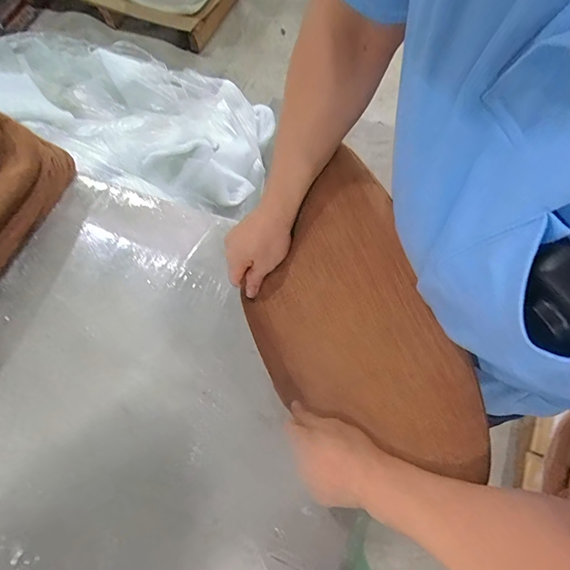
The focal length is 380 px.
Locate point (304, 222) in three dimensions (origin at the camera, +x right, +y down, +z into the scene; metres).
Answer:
(0.026, -0.081, 0.491)

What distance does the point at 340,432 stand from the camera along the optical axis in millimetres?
429

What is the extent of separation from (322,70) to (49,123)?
3.734 feet

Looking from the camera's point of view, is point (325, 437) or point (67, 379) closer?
point (325, 437)

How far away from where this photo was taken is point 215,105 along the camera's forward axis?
4.302ft

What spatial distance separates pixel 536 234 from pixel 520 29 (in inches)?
3.72

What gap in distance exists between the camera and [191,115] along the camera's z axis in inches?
49.90

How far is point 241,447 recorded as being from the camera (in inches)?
20.07

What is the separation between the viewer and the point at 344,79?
0.37 m

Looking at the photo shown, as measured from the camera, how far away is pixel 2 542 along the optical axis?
463 millimetres

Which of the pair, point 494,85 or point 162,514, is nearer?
point 494,85

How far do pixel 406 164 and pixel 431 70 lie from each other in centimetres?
8.6

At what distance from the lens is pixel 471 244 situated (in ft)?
0.74

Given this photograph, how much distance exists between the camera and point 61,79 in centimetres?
139.2

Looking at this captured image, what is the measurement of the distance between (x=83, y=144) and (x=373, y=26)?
989 mm

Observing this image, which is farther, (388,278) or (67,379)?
(67,379)

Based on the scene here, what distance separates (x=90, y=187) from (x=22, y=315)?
24.9cm

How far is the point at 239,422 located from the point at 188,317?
0.573 ft

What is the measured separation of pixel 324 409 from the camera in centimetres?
46.7

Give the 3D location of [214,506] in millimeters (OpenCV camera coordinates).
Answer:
(-90, 286, 484)

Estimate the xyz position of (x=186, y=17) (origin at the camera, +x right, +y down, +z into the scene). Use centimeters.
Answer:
(-43.2, -117.5, 165.2)

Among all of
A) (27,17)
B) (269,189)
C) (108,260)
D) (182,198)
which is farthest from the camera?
(27,17)

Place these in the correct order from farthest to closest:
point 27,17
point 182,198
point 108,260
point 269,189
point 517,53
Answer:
point 27,17 > point 182,198 > point 108,260 > point 269,189 > point 517,53
